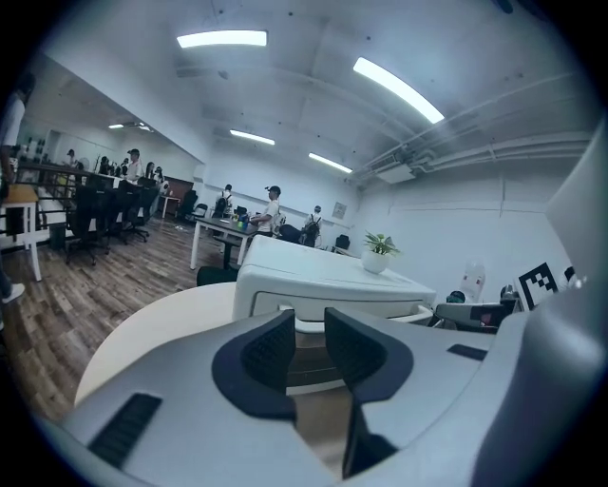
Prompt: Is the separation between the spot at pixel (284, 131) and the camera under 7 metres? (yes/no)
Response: yes

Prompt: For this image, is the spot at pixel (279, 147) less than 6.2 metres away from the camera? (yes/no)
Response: yes

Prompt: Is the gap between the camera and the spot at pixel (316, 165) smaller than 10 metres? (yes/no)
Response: yes

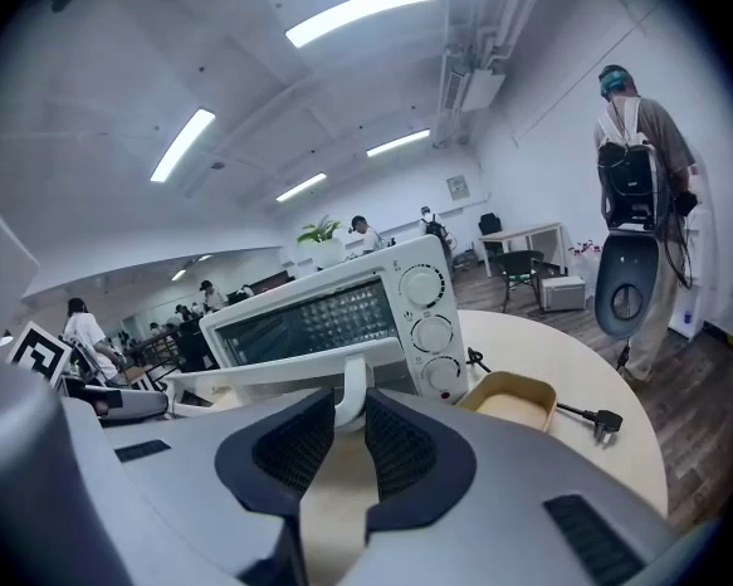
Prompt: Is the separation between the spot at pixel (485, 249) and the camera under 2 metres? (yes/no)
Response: no

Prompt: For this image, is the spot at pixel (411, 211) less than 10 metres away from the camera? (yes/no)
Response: yes

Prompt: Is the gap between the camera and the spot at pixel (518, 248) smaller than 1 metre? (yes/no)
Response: no

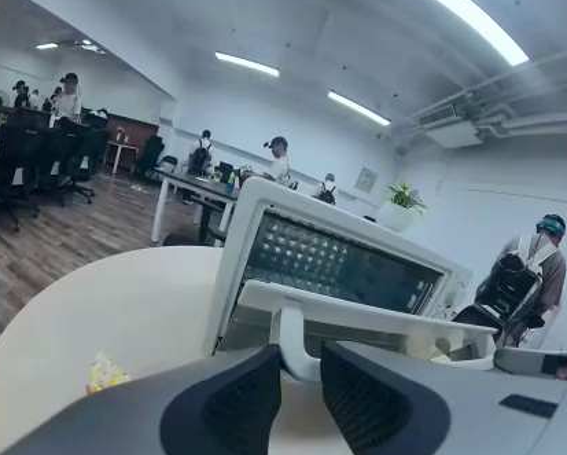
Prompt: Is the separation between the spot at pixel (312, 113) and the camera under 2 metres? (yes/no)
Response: no

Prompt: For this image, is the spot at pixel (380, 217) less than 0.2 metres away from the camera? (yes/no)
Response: no

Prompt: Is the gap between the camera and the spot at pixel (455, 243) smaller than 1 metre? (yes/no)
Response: no

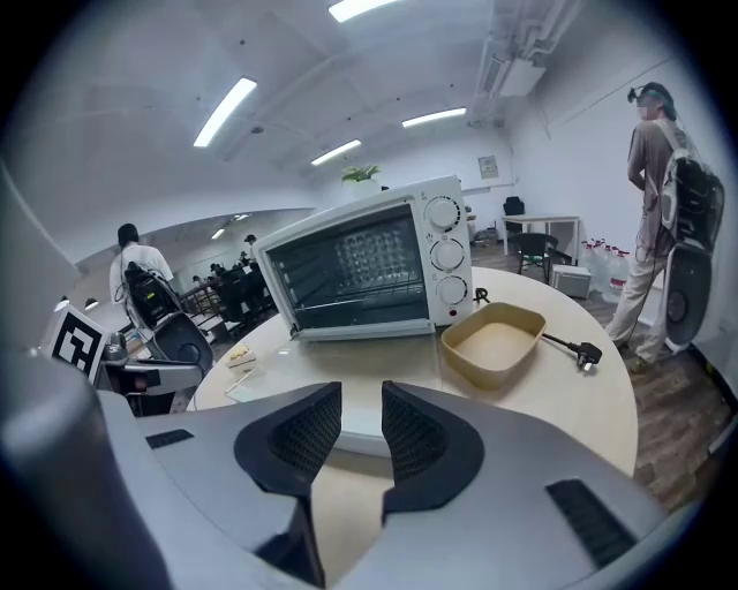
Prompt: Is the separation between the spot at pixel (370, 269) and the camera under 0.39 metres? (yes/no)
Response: no

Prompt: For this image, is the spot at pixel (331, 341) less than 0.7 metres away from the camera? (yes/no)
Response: yes

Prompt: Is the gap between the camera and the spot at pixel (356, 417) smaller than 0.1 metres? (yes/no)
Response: no

